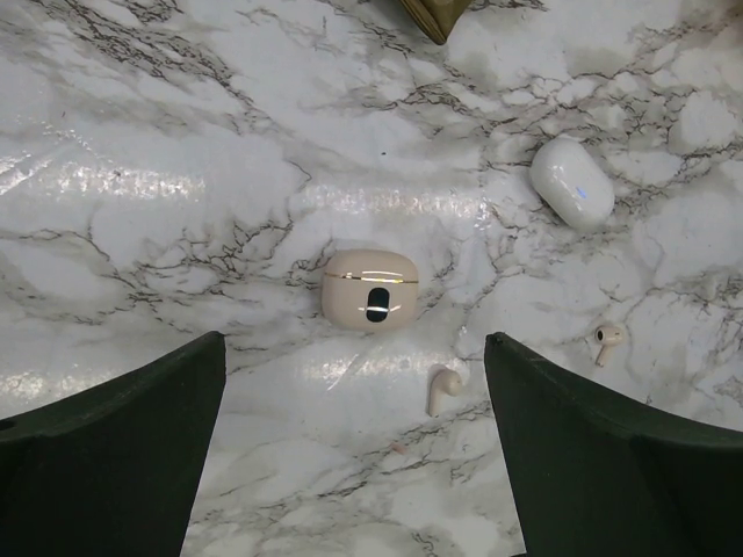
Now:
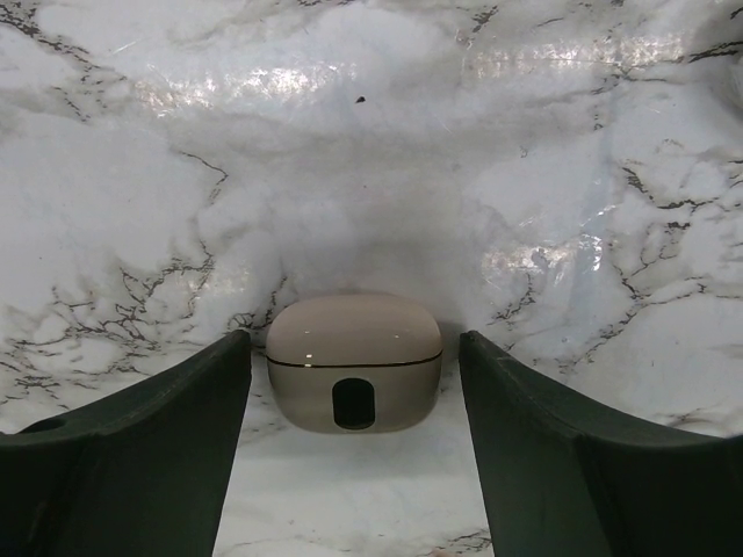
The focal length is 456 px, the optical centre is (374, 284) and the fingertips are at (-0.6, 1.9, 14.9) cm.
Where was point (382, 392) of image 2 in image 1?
[393, 297]
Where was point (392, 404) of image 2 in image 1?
[397, 305]
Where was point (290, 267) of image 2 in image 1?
[335, 234]
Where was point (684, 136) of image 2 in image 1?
[512, 196]
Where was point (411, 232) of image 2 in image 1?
[398, 224]
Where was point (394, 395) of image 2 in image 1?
[398, 299]
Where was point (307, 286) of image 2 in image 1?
[342, 246]
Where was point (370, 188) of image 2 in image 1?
[382, 197]
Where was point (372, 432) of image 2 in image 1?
[382, 325]
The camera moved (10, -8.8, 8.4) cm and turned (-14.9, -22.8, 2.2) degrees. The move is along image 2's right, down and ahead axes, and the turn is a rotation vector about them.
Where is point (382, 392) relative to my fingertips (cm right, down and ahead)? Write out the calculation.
Match in image 1: (393, 297)
Lens distortion: small
With the camera's turn undone = (393, 297) rotated by (14.9, 22.8, -2.2) degrees = (591, 165)
Disparity in y = 165 - 392 = -227 px
Pixels from centre = 165 - 284 = -119 px
Depth = (focal length · move down - pixels from centre · move ahead) / disparity = (456 · (-8.8) - (-119) · 8.4) / (-227) = (-4012.8 - (-999.6)) / (-227) = -3013.2 / (-227) = 13.3 cm
Right of the camera = (x - centre x) · depth / focal length = (382 - 374) · 13.3 / 456 = 0.2 cm
Down from the camera = (y - centre y) · depth / focal length = (392 - 284) · 13.3 / 456 = 3.2 cm
Offset = (right, down, depth) - fingertips = (0.2, 3.2, 13.3) - (-0.6, 1.9, 14.9) = (0.8, 1.3, -1.6) cm
Between the fingers? yes
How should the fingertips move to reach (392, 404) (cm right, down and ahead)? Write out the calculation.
Match in image 1: (397, 305)
Lens distortion: small
With the camera's turn undone = (397, 305) rotated by (14.9, 22.8, -2.2) degrees = (596, 174)
Disparity in y = 174 - 404 = -230 px
Pixels from centre = 174 - 284 = -110 px
Depth = (focal length · move down - pixels from centre · move ahead) / disparity = (456 · (-8.8) - (-110) · 8.4) / (-230) = (-4012.8 - (-924)) / (-230) = -3088.8 / (-230) = 13.4 cm
Right of the camera = (x - centre x) · depth / focal length = (392 - 374) · 13.4 / 456 = 0.5 cm
Down from the camera = (y - centre y) · depth / focal length = (404 - 284) · 13.4 / 456 = 3.5 cm
Offset = (right, down, depth) - fingertips = (0.5, 3.5, 13.4) - (-0.6, 1.9, 14.9) = (1.1, 1.6, -1.5) cm
Between the fingers? yes
